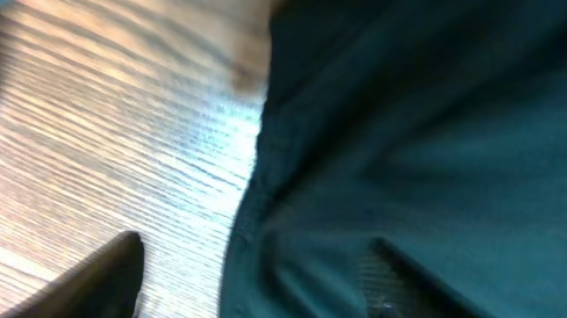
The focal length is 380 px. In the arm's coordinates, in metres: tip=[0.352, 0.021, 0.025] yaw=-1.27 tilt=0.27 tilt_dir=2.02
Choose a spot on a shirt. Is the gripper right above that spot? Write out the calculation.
Shirt: at (440, 108)
Going straight down, the gripper lands at: (282, 170)
Error right in the image: about 0.043 m
Error up in the image: about 0.030 m
Image right, in the arm's axes = (cos(yaw), sin(yaw)) = (cos(-1.27), sin(-1.27)) = (0.296, -0.955)
Image up, in the arm's axes = (-sin(yaw), cos(yaw)) = (0.955, 0.296)
Move = error right * image right + error up * image up = 0.043 * (0.296, -0.955) + 0.030 * (0.955, 0.296) = (0.041, -0.032) m
New position = tip + move = (0.352, 0.021) + (0.041, -0.032) = (0.393, -0.011) m
Length of the move = sqrt(0.041^2 + (-0.032)^2) = 0.052 m
Lined up (within 0.02 m)? 0.052 >= 0.02, so no
